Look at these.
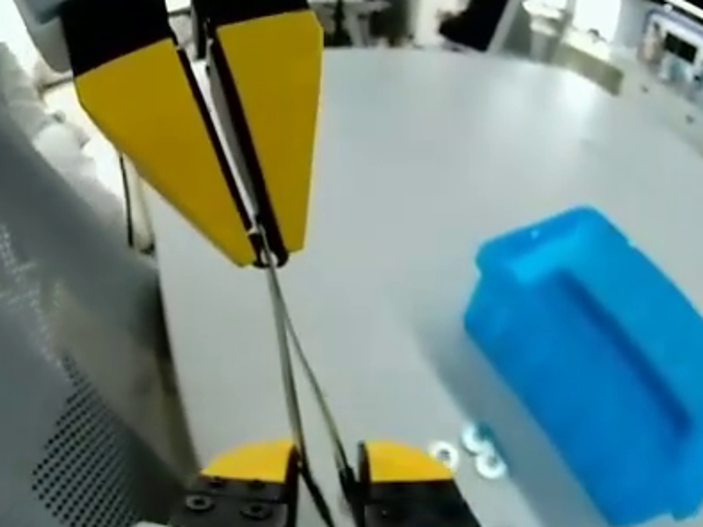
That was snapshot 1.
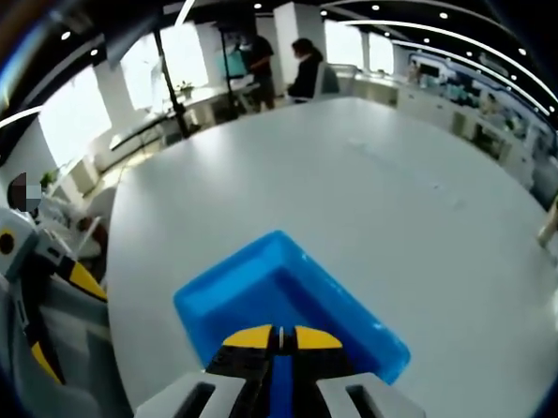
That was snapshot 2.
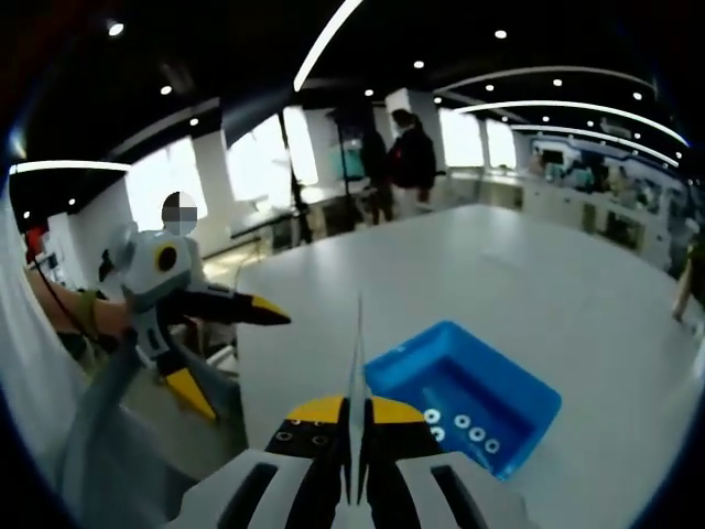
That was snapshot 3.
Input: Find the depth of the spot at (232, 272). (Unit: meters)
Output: 2.832 m
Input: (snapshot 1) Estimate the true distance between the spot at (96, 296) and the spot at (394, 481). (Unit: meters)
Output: 0.177 m
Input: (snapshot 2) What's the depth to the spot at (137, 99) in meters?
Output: 2.667 m
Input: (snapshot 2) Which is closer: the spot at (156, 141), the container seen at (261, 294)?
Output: The container seen at (261, 294)
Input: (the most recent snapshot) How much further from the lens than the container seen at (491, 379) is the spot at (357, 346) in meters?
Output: 0.119 m
